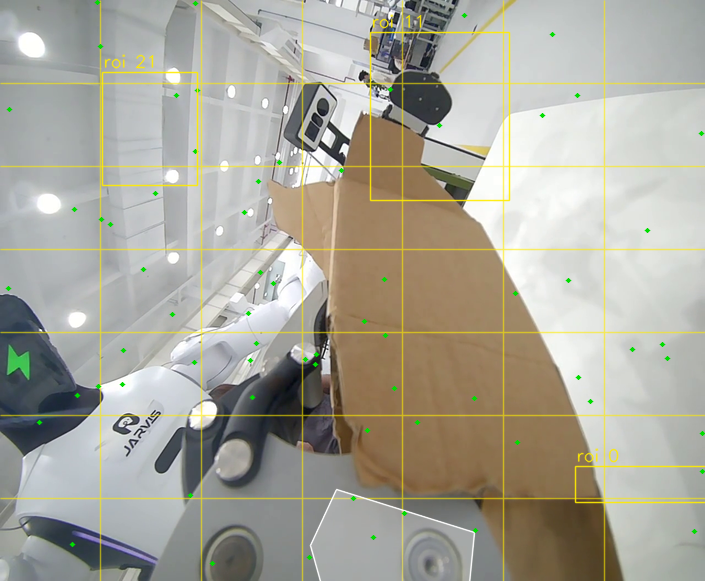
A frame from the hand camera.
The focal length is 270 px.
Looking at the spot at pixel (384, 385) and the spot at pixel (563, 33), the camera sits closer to the spot at pixel (384, 385).
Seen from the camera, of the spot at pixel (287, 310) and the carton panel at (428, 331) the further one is the spot at pixel (287, 310).
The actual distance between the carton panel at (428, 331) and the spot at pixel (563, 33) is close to 2.16 m.
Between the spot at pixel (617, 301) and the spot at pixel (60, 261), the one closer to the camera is the spot at pixel (617, 301).
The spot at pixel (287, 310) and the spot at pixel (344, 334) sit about 0.55 m from each other.
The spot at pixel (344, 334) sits 0.07 m from the camera.
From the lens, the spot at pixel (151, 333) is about 4.95 m away.
